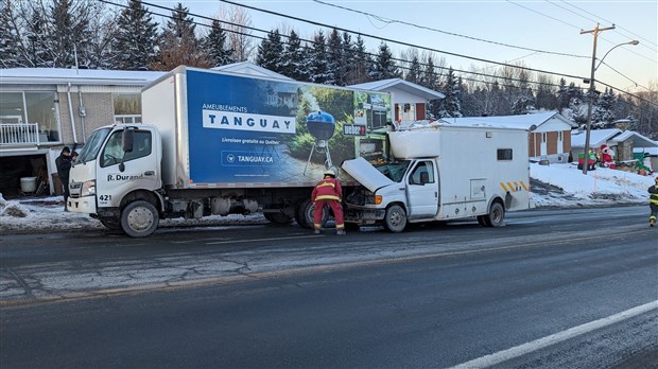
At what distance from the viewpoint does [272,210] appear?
13500 millimetres

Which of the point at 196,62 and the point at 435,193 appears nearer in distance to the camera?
the point at 435,193

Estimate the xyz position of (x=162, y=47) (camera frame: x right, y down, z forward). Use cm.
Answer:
(-1499, -1240, 4644)

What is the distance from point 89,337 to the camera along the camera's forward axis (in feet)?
14.7

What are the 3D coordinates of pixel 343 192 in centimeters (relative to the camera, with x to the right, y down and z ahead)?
(39, 22, 1412)

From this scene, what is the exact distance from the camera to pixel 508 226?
1566 cm

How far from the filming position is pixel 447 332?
502 cm

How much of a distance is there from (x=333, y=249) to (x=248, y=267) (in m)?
2.41

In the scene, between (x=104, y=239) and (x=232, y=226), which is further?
(x=232, y=226)

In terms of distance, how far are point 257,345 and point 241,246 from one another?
17.5 ft

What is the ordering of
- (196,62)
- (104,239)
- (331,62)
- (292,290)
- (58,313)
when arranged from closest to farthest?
(58,313), (292,290), (104,239), (196,62), (331,62)

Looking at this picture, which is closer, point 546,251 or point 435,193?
point 546,251

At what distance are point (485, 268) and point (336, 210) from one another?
4780 millimetres

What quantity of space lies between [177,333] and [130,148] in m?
7.10

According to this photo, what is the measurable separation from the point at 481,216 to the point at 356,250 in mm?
7200

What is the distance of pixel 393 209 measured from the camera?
42.9 ft

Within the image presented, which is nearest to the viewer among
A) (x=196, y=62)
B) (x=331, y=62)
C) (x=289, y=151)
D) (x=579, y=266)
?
(x=579, y=266)

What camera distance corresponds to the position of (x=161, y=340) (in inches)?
177

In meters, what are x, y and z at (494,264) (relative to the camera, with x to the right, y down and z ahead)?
(2.76, 1.34, 8.59)

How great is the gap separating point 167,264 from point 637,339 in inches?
239

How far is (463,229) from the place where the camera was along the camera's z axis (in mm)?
14641

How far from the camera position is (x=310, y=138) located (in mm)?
13133

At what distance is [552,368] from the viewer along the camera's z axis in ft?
13.8
